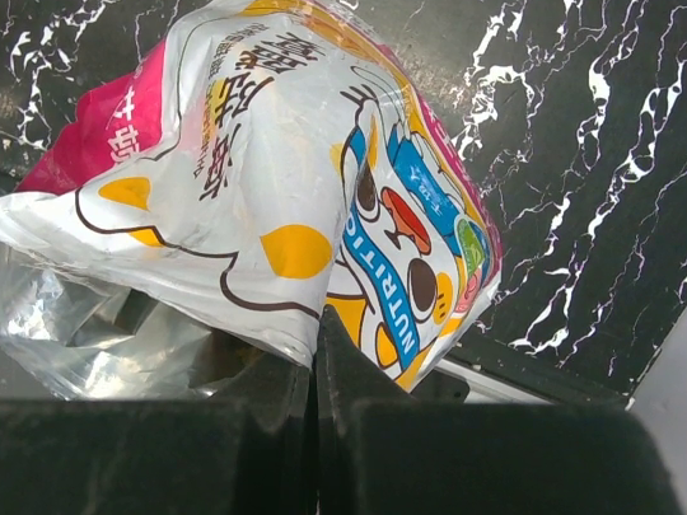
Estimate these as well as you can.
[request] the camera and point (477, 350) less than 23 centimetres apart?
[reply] No
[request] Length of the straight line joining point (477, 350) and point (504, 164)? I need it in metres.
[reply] Approximately 0.175 metres
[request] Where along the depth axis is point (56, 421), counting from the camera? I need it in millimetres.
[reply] Approximately 32 millimetres
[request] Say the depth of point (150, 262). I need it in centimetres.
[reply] Approximately 13.1 centimetres
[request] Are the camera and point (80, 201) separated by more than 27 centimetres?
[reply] No
